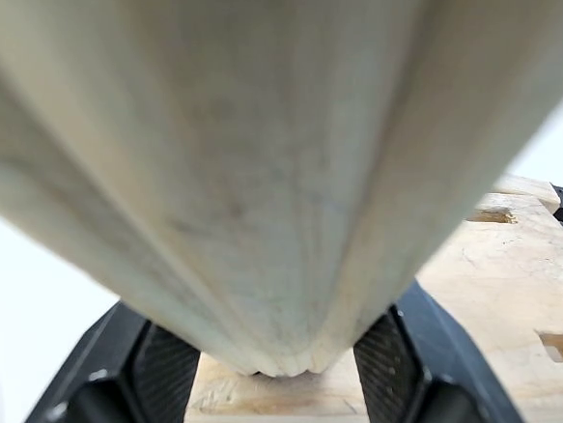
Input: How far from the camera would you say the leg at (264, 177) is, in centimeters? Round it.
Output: 4
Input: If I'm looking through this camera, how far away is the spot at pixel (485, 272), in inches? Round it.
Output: 5
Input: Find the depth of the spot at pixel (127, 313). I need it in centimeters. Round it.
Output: 6
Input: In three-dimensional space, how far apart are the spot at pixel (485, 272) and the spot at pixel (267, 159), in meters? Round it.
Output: 0.13
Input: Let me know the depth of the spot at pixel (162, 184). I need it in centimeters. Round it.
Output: 4
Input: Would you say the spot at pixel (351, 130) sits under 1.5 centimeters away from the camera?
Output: no
